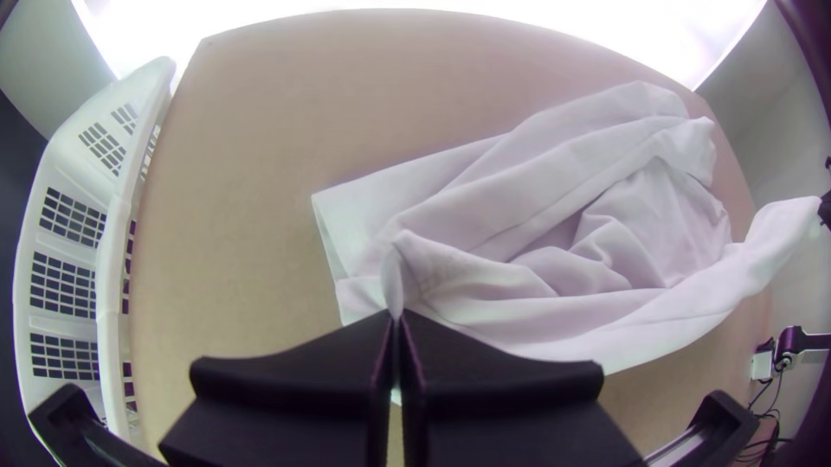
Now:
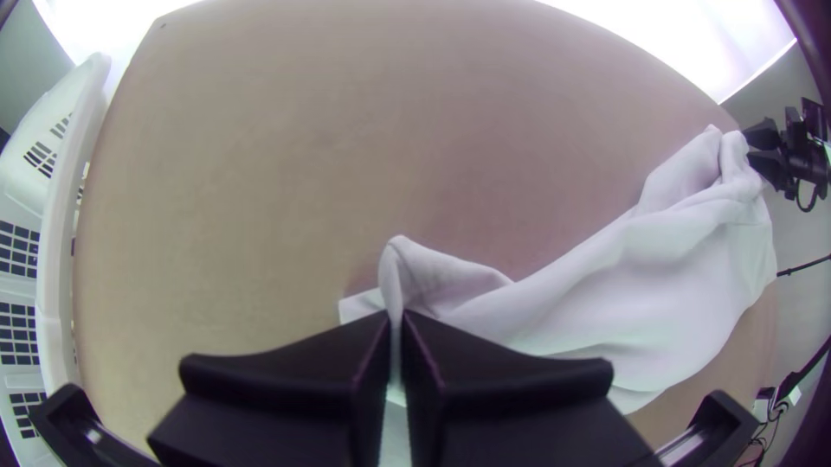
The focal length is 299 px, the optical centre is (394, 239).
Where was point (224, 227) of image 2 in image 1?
[258, 142]
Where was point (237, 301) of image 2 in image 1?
[261, 174]
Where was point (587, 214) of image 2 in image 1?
[478, 131]
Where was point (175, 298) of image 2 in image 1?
[223, 178]
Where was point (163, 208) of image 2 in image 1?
[220, 137]
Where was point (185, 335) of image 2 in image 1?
[225, 196]
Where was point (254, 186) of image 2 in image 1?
[276, 123]
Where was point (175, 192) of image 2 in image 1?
[229, 129]
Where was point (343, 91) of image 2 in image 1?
[326, 78]
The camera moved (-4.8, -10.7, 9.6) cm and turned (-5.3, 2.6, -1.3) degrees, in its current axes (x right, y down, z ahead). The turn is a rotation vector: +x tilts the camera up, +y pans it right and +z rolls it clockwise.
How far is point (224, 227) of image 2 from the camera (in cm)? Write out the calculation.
Match in image 1: (258, 142)
Lens distortion: too large to triangulate
Depth ≈ 13.0 cm
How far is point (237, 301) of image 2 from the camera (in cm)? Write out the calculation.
Match in image 1: (261, 174)
Lens distortion: too large to triangulate
Depth ≈ 12.3 cm
